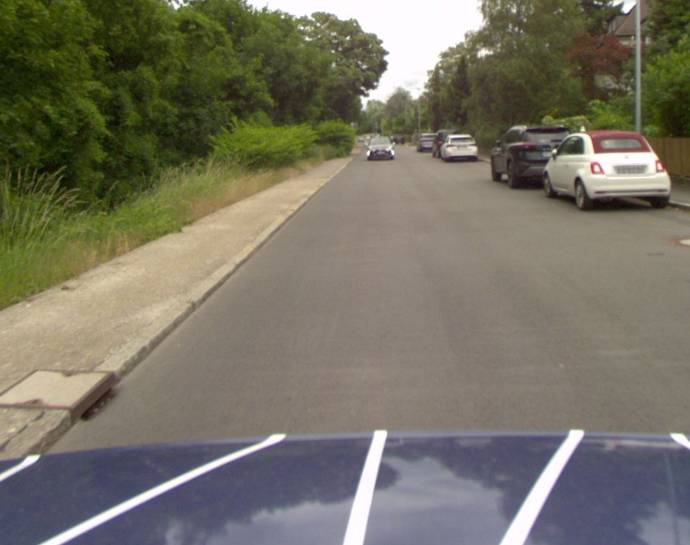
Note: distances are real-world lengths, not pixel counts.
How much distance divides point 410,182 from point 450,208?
23.1 ft

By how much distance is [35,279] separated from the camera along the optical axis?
6.02 meters

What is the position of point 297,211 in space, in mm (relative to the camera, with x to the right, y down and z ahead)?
(-984, -1302, 12402)

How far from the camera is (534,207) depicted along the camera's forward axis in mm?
12461

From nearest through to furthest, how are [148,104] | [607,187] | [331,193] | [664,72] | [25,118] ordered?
[25,118], [607,187], [664,72], [331,193], [148,104]

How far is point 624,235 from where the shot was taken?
29.0 ft

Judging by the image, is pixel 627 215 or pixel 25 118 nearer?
pixel 25 118

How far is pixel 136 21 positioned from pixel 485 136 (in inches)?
925

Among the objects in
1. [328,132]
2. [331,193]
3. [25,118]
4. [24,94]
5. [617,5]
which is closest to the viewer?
[25,118]

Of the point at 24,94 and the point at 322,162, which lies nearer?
the point at 24,94

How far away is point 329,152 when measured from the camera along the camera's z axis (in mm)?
34505

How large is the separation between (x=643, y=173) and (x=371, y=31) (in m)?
66.5

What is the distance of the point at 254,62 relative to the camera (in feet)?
103

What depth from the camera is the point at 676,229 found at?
9.24m

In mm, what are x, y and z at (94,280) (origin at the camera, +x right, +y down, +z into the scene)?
(-2804, 43, 6935)

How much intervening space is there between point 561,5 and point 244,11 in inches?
917

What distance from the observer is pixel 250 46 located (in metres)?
30.9

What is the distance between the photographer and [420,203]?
13873 mm

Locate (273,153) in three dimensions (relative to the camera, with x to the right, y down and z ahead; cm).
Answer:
(-222, -374, 1809)

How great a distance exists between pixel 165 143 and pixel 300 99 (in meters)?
13.7

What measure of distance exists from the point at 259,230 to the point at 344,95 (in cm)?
6235

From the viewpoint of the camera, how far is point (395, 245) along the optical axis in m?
9.01

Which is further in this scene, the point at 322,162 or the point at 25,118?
the point at 322,162
